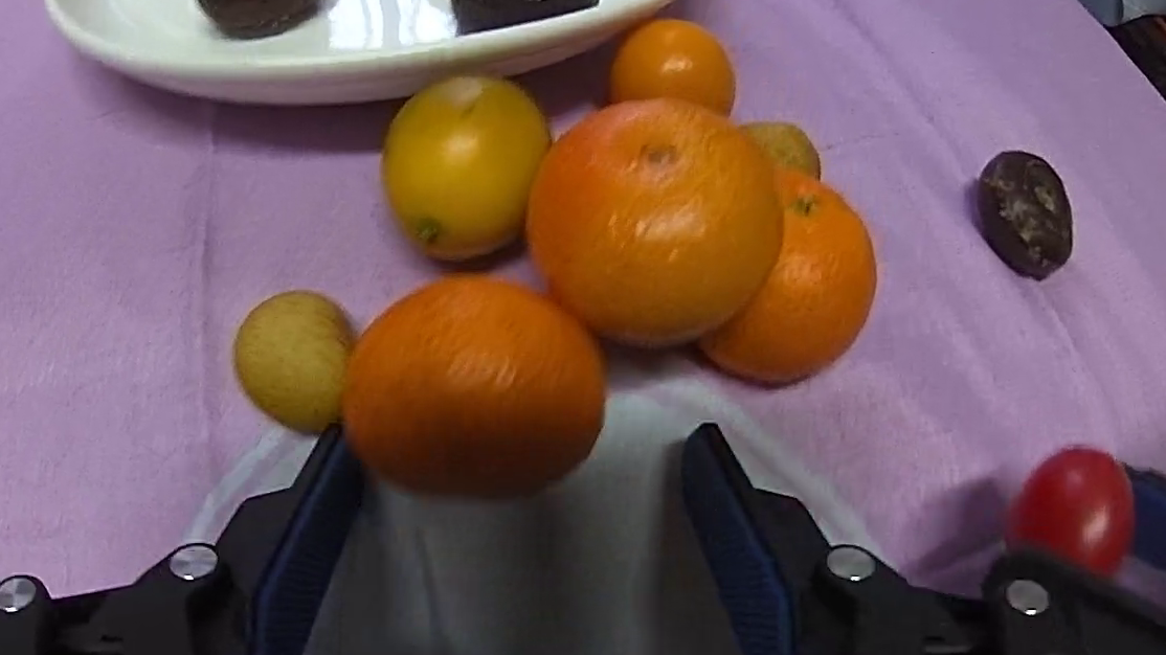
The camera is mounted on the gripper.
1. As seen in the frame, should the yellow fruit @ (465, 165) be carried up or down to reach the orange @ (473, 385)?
down
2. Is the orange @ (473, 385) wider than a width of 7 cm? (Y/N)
N
